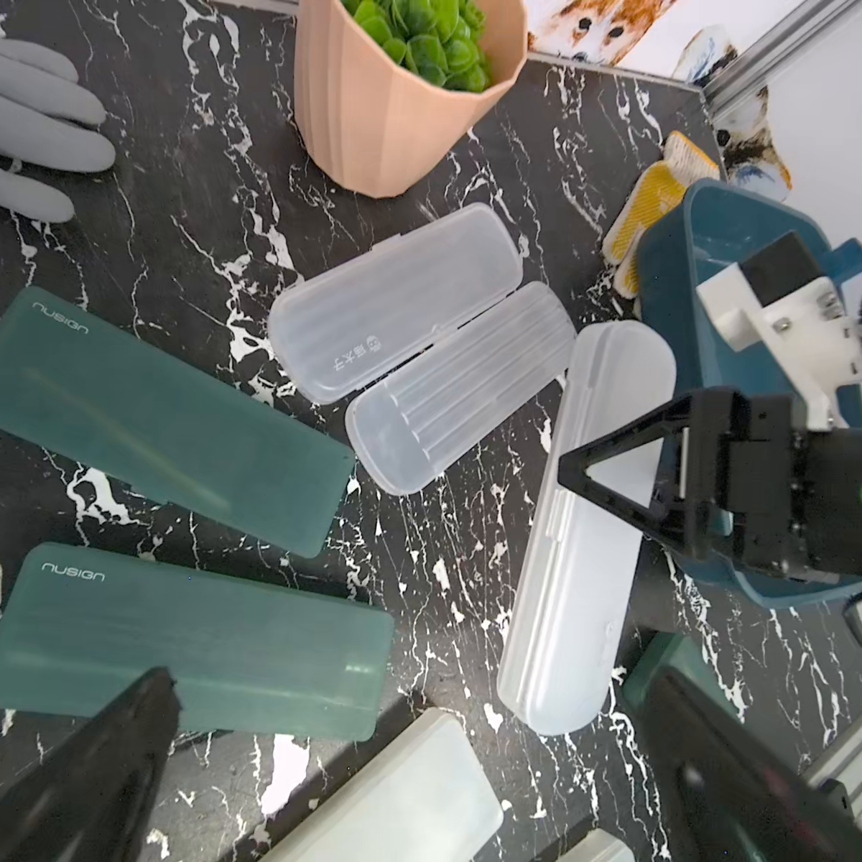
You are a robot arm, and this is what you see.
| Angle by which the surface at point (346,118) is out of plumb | 7 degrees |
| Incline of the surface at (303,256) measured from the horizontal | 0 degrees |
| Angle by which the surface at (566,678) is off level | 20 degrees |
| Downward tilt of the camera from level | 62 degrees |
